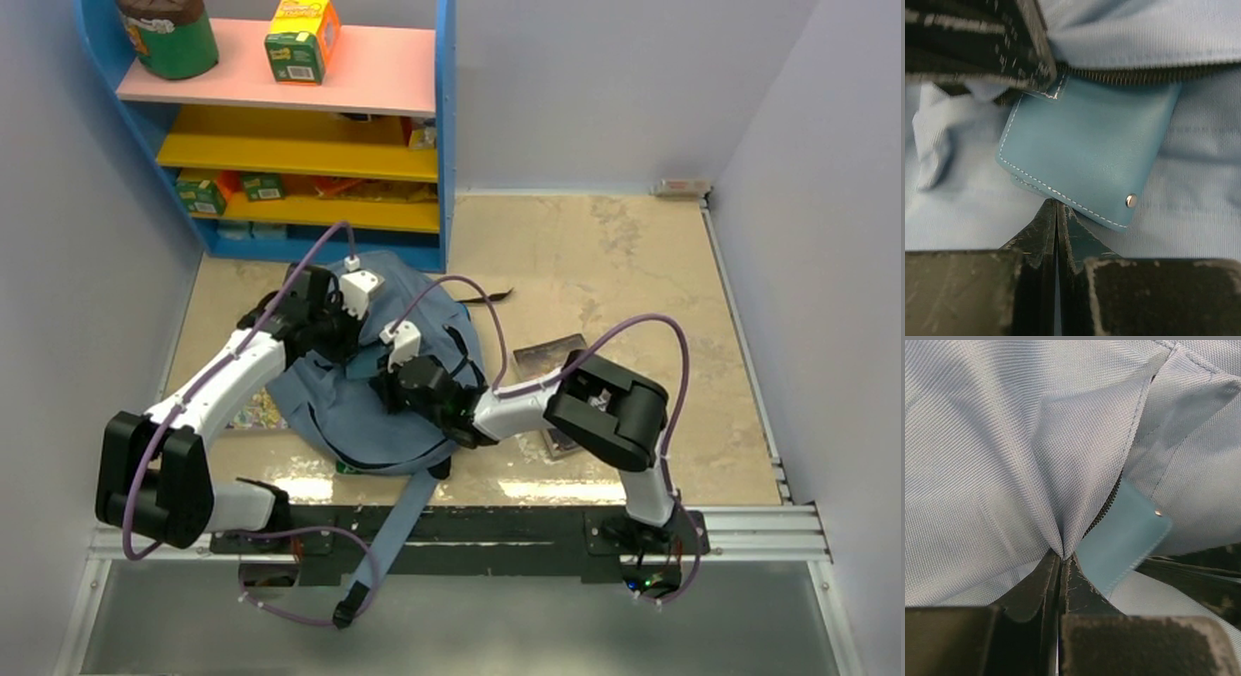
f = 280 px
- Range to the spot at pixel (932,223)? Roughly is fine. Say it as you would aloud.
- sixteen centimetres
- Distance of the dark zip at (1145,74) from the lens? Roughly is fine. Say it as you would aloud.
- ten centimetres
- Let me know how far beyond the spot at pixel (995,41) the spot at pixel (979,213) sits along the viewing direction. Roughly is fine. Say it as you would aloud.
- six centimetres
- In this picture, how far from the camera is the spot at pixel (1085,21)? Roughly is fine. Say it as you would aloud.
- eleven centimetres
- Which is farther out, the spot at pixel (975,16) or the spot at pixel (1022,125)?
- the spot at pixel (1022,125)
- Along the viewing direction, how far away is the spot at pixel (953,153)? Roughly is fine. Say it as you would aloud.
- sixteen centimetres
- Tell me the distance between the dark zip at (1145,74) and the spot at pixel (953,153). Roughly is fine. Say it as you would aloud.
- twelve centimetres
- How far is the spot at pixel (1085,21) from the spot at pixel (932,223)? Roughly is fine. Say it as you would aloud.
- thirteen centimetres
